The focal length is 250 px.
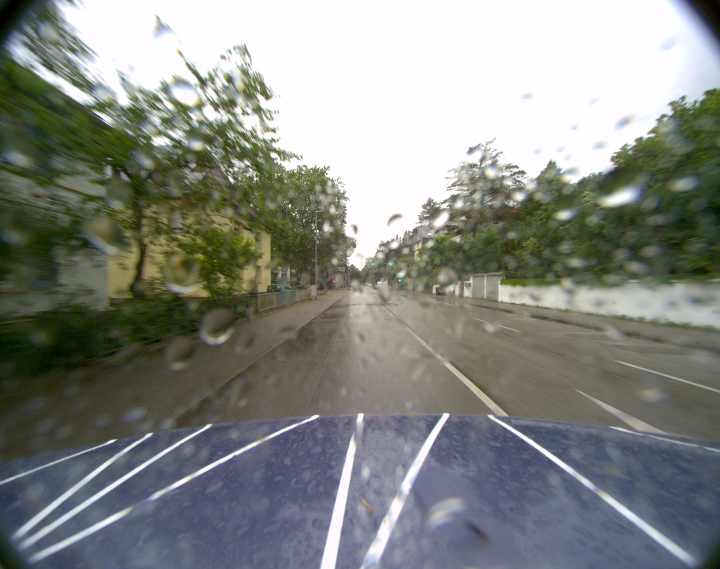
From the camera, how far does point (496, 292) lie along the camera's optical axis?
21066 millimetres

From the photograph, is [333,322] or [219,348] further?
[333,322]

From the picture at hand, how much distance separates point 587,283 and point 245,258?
15349mm

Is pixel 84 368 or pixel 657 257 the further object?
pixel 657 257

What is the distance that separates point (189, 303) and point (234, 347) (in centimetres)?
330

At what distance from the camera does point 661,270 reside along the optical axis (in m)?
9.30

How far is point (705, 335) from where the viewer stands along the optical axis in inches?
310

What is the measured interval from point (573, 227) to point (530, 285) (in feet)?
15.3

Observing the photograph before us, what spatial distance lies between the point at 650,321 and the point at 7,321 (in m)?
19.5

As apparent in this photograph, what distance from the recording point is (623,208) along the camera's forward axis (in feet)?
36.1

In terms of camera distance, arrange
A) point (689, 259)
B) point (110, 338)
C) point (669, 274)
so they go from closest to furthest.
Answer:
point (110, 338) < point (689, 259) < point (669, 274)

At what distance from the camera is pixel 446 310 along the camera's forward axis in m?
13.4

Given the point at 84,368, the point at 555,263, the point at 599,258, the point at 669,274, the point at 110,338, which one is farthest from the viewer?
the point at 555,263

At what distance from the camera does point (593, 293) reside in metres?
11.8

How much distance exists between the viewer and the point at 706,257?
26.2ft

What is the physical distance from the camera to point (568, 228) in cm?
1359

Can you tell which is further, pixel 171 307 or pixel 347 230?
pixel 347 230

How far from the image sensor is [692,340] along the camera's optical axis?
323 inches

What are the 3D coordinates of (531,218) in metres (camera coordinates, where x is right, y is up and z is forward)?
(20.43, 8.27, 30.33)

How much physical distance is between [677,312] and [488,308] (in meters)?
7.29

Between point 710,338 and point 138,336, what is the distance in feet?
51.5

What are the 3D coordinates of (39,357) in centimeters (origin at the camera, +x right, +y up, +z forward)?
(-627, -137, 492)

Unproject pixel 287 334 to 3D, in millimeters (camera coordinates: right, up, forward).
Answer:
(-2465, -1590, 8438)
